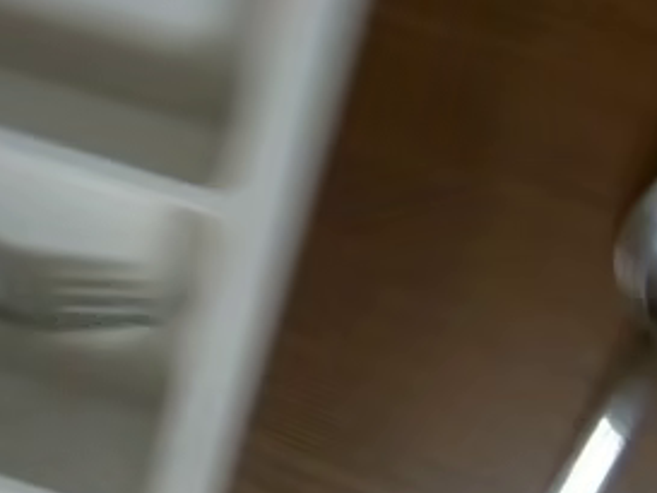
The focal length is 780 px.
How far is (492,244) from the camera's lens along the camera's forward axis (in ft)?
0.833

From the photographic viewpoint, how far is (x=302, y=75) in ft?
0.677

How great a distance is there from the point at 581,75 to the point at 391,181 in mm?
67

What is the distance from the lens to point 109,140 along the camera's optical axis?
0.807 feet

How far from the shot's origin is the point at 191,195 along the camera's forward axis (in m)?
0.222

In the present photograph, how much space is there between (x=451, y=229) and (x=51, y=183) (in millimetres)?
136

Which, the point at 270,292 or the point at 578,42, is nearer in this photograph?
the point at 578,42

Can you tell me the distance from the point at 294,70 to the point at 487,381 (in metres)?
0.124

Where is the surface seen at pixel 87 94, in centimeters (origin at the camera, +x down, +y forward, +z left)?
(-5.0, 26.0, 7.9)

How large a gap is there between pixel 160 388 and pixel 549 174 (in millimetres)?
152

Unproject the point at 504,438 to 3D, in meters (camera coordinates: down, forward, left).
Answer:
(0.066, 0.264, -0.060)

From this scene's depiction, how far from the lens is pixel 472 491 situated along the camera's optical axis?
0.882 feet

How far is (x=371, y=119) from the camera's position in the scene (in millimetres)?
252

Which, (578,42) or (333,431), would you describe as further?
(333,431)

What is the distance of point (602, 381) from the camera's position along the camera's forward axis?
0.842ft

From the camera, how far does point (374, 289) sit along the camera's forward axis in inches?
10.29

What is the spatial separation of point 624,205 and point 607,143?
0.81 inches

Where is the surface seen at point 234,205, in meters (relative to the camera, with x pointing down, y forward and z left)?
(-0.011, 0.211, 0.025)

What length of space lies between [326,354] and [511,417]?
6.6 centimetres

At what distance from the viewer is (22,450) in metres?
0.251

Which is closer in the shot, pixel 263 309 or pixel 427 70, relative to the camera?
pixel 427 70
